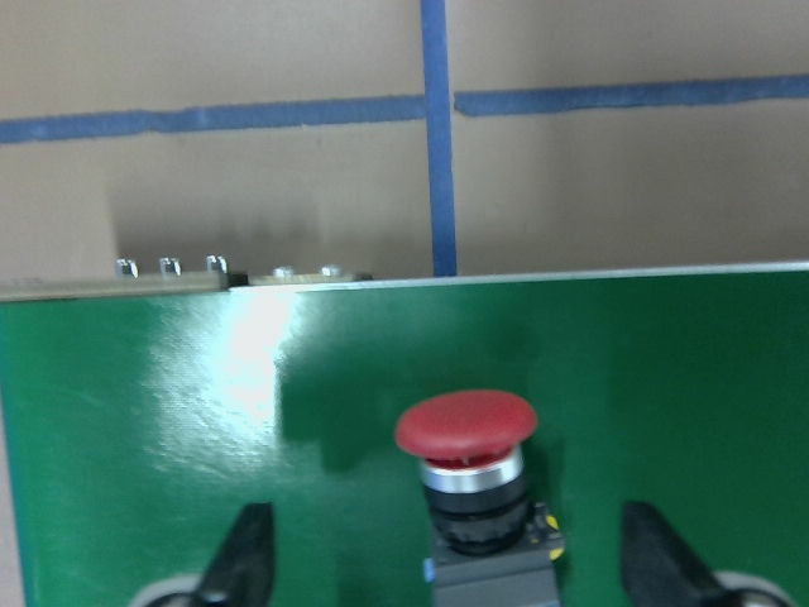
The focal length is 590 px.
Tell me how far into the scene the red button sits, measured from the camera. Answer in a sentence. The camera is 6.6 inches from the red button.
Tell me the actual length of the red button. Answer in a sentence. I'd say 1.7 inches.
